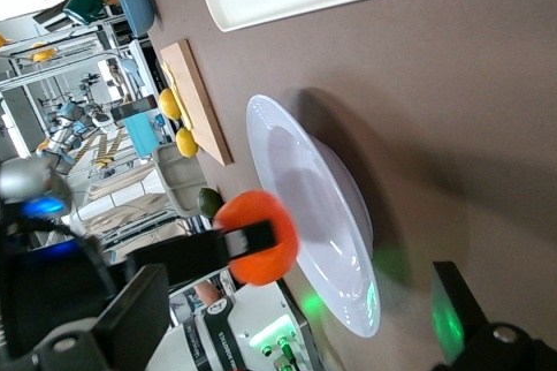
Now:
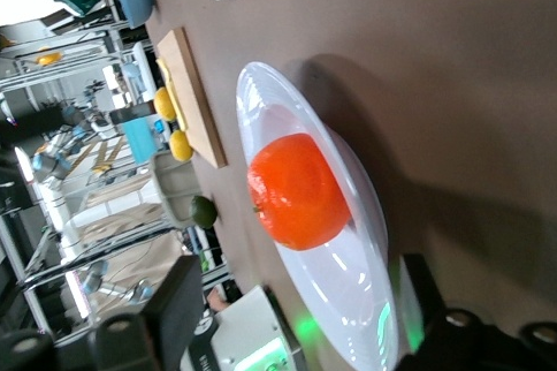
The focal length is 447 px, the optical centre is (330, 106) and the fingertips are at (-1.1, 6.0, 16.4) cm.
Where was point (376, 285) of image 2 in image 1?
[364, 265]
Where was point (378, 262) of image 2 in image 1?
[364, 248]
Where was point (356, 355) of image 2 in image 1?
[350, 319]
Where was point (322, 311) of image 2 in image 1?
[325, 288]
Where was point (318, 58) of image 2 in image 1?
[311, 89]
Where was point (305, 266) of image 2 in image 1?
[308, 253]
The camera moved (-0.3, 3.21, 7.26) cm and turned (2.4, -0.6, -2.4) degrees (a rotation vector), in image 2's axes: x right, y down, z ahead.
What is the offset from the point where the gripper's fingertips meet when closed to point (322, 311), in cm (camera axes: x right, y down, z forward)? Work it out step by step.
In image 1: (325, 288)
Lens distortion: small
With the camera's turn undone = (325, 288) rotated by (-2.4, 0.6, 2.4) degrees = (321, 310)
Disparity in x = 321 - 322 = -1 px, too small to triangulate
Depth by eye: about 34.1 cm
Right of the camera = (x - centre x) * depth / focal length = (322 - 330) * 34.1 / 447 = -0.6 cm
Down from the camera = (y - centre y) * depth / focal length = (311 - 106) * 34.1 / 447 = 15.6 cm
From the fingertips = (right, down, depth) - fingertips = (-0.6, 15.6, 34.1) - (-1.1, 6.0, 16.4) = (0.5, 9.6, 17.7) cm
Between the fingers? no
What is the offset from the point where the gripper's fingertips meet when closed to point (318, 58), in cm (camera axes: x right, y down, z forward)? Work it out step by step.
In image 1: (311, 89)
Lens distortion: small
With the camera's turn undone = (311, 89) rotated by (-2.4, 0.6, 2.4) degrees = (316, 107)
Disparity in y = 107 - 58 = 49 px
Pixels from centre = 107 - 106 = 1 px
Depth = (focal length * move down - pixels from centre * move ahead) / disparity = (447 * 3.21 - 1 * 7.26) / 49 = (1434.87 - 7.26) / 49 = 1427.61 / 49 = 29.1 cm
Right of the camera = (x - centre x) * depth / focal length = (318 - 330) * 29.1 / 447 = -0.8 cm
Down from the camera = (y - centre y) * depth / focal length = (58 - 106) * 29.1 / 447 = -3.1 cm
From the fingertips = (right, down, depth) - fingertips = (-0.8, -3.1, 29.1) - (-1.1, 6.0, 16.4) = (0.3, -9.1, 12.7) cm
Between the fingers? no
